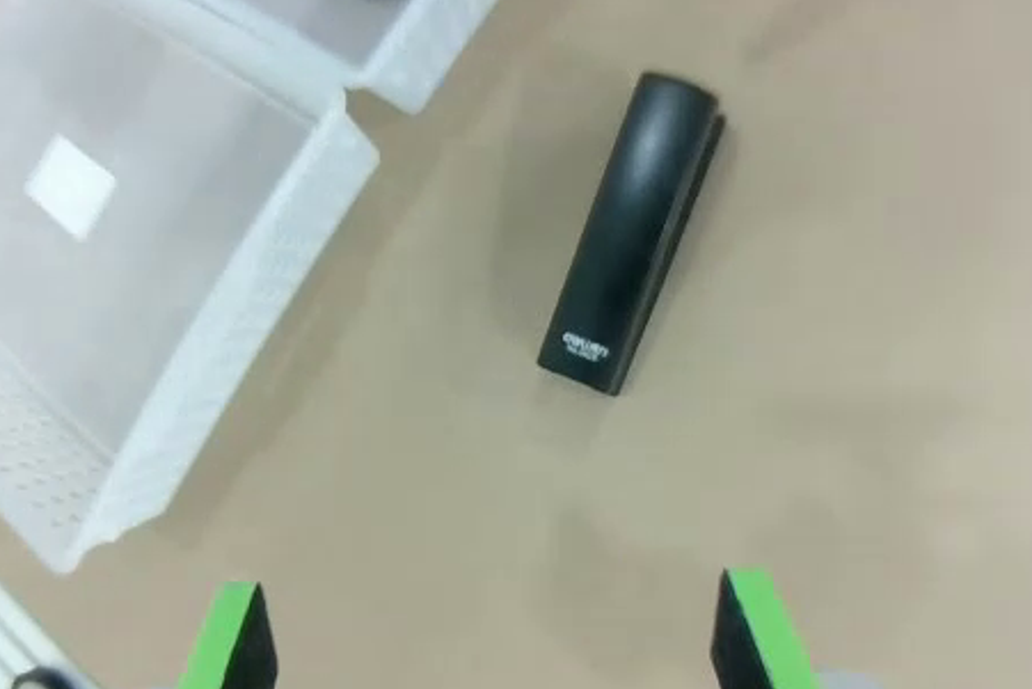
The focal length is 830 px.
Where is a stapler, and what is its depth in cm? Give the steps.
Pixel: (632, 234)
Opposite edges: (580, 382), (688, 81)
Size in pixels = √((688 − 580)² + (382 − 81)²) = 320 px
True size ≈ 11.0 cm
Depth = focal length × true size / size in pixels = 830 × 11.0 / 320 = 28.5 cm
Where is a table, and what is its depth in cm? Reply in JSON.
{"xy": [939, 367], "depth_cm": 29.2}
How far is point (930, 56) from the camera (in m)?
0.293
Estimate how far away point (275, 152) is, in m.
0.352
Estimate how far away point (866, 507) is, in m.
0.297
